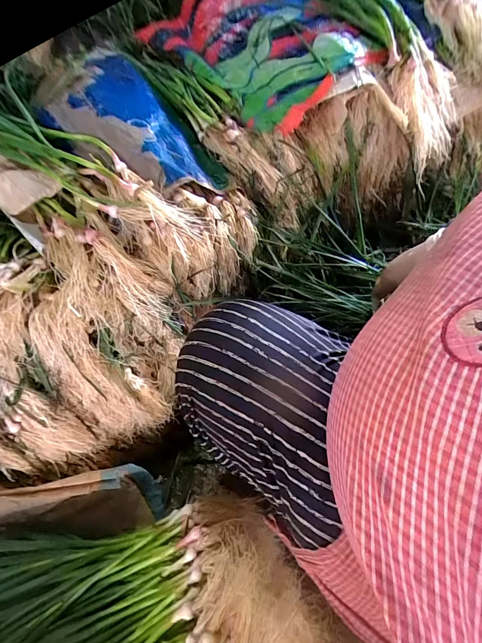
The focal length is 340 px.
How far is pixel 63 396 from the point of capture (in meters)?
0.516

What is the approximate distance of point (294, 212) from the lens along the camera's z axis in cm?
59.3

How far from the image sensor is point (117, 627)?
46.3 cm

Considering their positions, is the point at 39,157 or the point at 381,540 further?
the point at 39,157

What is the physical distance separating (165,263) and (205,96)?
0.300 meters

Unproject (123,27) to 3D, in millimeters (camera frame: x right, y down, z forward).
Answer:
(-246, -613, 718)

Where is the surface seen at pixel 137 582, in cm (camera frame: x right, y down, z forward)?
(-14.8, 37.3, 49.1)

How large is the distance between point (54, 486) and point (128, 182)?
464 mm

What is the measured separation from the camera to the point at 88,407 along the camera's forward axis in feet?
1.740

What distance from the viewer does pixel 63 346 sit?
0.481 meters

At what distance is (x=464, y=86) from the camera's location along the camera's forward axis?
593mm

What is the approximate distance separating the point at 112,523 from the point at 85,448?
0.212 m

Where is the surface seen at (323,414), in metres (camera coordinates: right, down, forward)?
(0.068, 0.077, 0.284)

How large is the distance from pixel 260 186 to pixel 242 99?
0.449 feet

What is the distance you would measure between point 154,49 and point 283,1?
248mm

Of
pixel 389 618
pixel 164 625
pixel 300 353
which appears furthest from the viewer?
pixel 164 625

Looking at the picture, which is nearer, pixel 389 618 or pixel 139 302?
pixel 389 618

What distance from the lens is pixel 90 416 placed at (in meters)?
0.535

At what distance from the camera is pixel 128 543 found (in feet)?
1.747

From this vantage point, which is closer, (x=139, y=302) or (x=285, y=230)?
(x=139, y=302)

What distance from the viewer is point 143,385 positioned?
53.0 centimetres

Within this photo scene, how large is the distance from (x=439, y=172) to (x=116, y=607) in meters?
0.909

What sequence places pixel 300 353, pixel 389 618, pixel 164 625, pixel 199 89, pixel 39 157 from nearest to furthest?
1. pixel 389 618
2. pixel 300 353
3. pixel 164 625
4. pixel 39 157
5. pixel 199 89
